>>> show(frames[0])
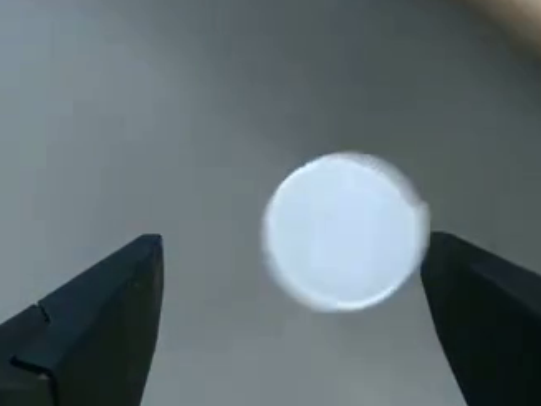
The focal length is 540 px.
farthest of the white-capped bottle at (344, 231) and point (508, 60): Point (508, 60).
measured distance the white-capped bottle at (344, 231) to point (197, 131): 7.5 cm.
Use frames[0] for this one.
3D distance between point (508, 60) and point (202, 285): 10.3 cm.
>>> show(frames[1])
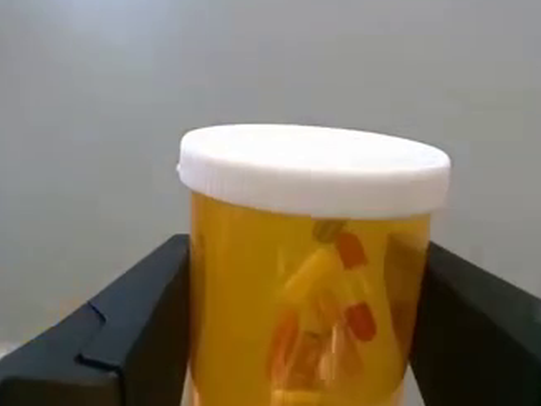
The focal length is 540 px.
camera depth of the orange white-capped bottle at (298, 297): 7.9 cm.
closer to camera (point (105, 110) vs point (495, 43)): Point (495, 43).
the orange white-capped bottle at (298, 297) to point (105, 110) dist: 22.4 cm.
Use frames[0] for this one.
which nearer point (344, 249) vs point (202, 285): Point (344, 249).
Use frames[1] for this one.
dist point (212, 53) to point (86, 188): 9.0 cm.
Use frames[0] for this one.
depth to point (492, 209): 14.5 cm.
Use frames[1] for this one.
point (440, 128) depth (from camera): 19.7 cm.
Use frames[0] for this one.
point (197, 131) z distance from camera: 15.3 cm.
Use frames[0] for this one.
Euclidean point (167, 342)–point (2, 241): 6.0 cm.
